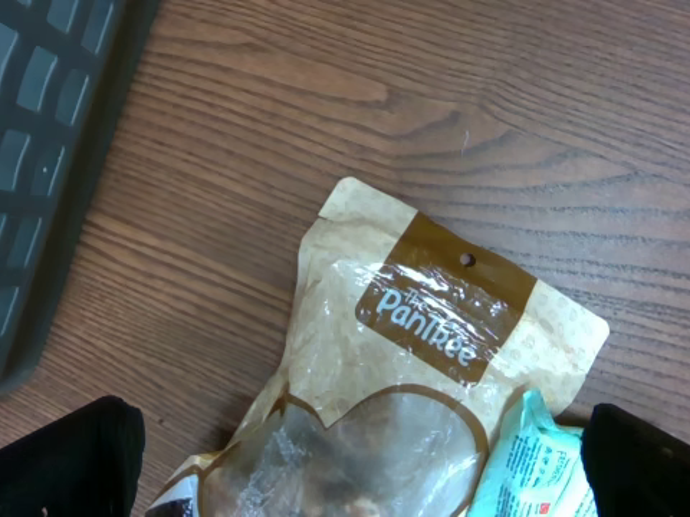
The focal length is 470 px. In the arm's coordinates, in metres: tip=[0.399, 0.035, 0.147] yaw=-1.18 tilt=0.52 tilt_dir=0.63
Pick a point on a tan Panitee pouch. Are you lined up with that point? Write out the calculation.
Tan Panitee pouch: at (431, 331)
Going straight down, the gripper lands at: (391, 342)
Gap right in the picture ≈ 0.019 m
Gap up in the picture ≈ 0.005 m
Picture right, in the arm's axes = (cos(yaw), sin(yaw)) = (cos(-1.18), sin(-1.18)) = (0.381, -0.925)
Picture up, in the arm's axes = (-sin(yaw), cos(yaw)) = (0.925, 0.381)
Move = gap right × picture right + gap up × picture up = 0.019 × (0.381, -0.925) + 0.005 × (0.925, 0.381) = (0.012, -0.016) m
New position = tip + move = (0.399, 0.035) + (0.012, -0.016) = (0.411, 0.019) m
Length of the move = √(0.012² + (-0.016)²) = 0.02000 m
Lined up (within 0.02 m)? 0.02000 ≥ 0.02, so no
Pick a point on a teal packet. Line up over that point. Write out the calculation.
Teal packet: at (534, 483)
Going straight down, the gripper lands at: (391, 342)
Gap right in the picture ≈ 0.064 m
Gap up in the picture ≈ -0.060 m
Picture right, in the arm's axes = (cos(yaw), sin(yaw)) = (cos(-1.18), sin(-1.18)) = (0.381, -0.925)
Picture up, in the arm's axes = (-sin(yaw), cos(yaw)) = (0.925, 0.381)
Move = gap right × picture right + gap up × picture up = 0.064 × (0.381, -0.925) + (-0.060) × (0.925, 0.381) = (-0.031, -0.082) m
New position = tip + move = (0.399, 0.035) + (-0.031, -0.082) = (0.368, -0.047) m
Length of the move = √((-0.031)² + (-0.082)²) = 0.088 m
Lined up before moving (within 0.02 m)? 0.088 ≥ 0.02, so no
